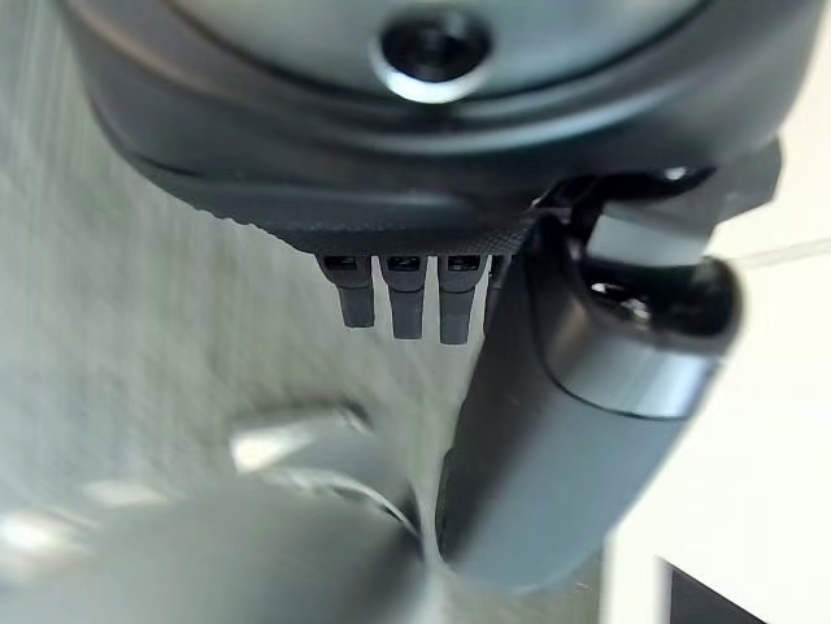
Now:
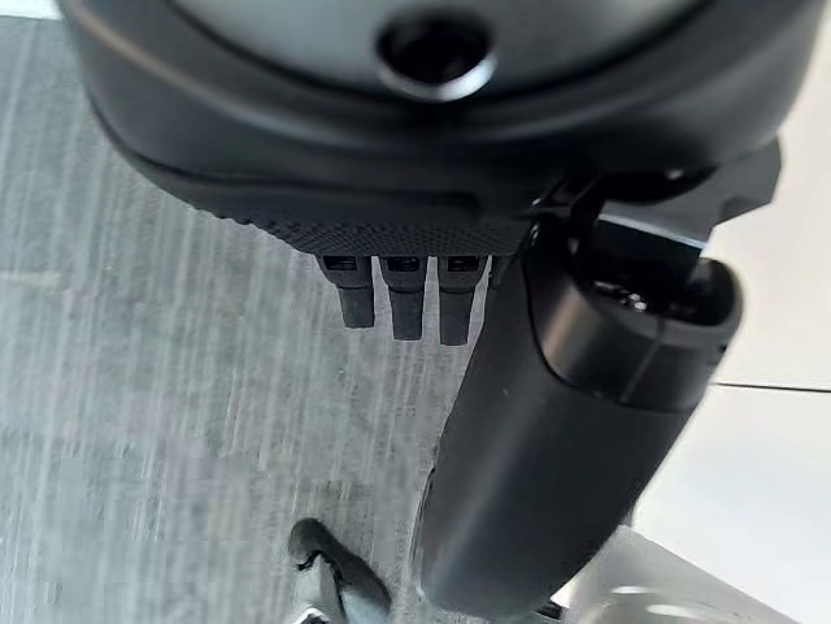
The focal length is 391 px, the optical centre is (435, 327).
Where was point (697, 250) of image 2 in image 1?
on the gripper
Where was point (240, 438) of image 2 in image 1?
[213, 301]
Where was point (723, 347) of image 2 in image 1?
on the gripper
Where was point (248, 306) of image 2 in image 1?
hidden
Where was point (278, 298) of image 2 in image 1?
hidden
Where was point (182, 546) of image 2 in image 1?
[155, 417]
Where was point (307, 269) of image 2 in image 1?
hidden
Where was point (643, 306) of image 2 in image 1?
on the gripper
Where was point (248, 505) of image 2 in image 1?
[227, 370]
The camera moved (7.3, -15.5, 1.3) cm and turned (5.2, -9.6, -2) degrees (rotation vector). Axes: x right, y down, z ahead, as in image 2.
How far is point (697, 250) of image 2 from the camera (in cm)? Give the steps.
Same point in image 1: it moves with the camera, so can't triangulate
Depth ≈ 5.4 cm
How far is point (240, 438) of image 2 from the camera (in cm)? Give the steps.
Same point in image 1: (213, 301)
Lens distortion: small
With the camera's turn undone = (213, 301) rotated by (-5.2, 9.6, 2) degrees = (294, 331)
Shift in y = 331 - 438 = -107 px
Pixels from centre = 331 - 327 = 4 px
Depth = (focal length * move down - pixels from centre * move ahead) / shift = (391 * (-15.5) - 4 * 1.3) / (-107) = (-6060.5 - 5.2) / (-107) = -6065.7 / (-107) = 56.7 cm
